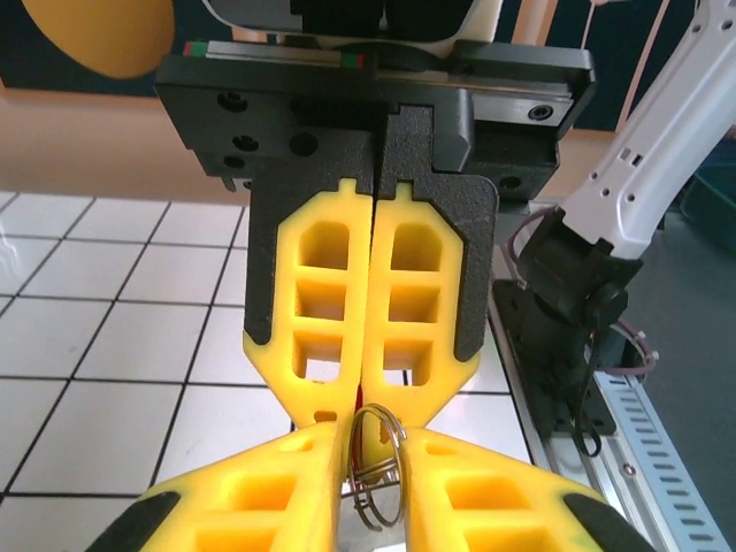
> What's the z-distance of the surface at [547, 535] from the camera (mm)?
roughly 57 millimetres
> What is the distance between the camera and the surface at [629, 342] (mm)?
roughly 477 millimetres
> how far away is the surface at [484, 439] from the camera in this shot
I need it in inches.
roughly 15 inches
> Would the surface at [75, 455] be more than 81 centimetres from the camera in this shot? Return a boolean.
false
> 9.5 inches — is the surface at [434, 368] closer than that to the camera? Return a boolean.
true
